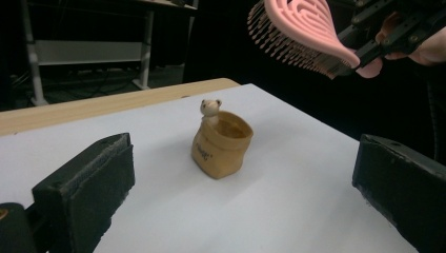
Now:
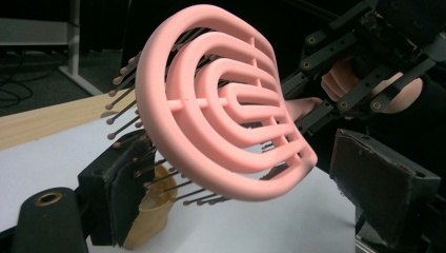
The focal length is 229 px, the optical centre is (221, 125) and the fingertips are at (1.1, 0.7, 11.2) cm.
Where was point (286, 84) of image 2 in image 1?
[341, 34]
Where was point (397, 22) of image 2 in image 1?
out of view
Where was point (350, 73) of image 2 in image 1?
[395, 25]
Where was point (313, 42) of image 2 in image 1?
[362, 4]
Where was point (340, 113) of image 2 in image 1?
[384, 47]
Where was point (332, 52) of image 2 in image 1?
[377, 8]
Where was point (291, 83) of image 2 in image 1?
[345, 33]
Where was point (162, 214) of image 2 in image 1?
[241, 149]
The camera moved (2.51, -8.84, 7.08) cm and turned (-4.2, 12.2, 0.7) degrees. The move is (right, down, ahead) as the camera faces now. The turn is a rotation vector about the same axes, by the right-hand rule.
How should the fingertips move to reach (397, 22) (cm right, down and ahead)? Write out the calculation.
Same point in image 1: out of view, so can't triangulate
Estimated depth ~ 15.8 cm
Right of the camera ~ 12.3 cm
Down from the camera ~ -7.2 cm
Offset = (right, down, depth) - fingertips = (12.3, -7.2, 15.8) - (1.1, 0.7, 11.2) = (11.2, -7.9, 4.6) cm
Between the fingers? no
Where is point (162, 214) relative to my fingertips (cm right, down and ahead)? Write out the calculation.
Same point in image 1: (241, 149)
Lens distortion: small
Without the rotation = (241, 149) rotated by (4.2, -12.2, -0.7) degrees = (192, 132)
Parallax in y = 132 - 214 = -82 px
Pixels from centre = 132 - 125 = 7 px
Depth = (focal length * move down - pixels from centre * move ahead) / parallax = (229 * (-8.84) - 7 * 7.08) / (-82) = (-2024.36 - 49.56) / (-82) = -2073.92 / (-82) = 25.3 cm
Right of the camera = (x - centre x) * depth / focal length = (162 - 221) * 25.3 / 229 = -6.5 cm
Down from the camera = (y - centre y) * depth / focal length = (214 - 125) * 25.3 / 229 = 9.8 cm
Offset = (right, down, depth) - fingertips = (-6.5, 9.8, 25.3) - (1.1, 0.7, 11.2) = (-7.6, 9.1, 14.1) cm
Between the fingers? no
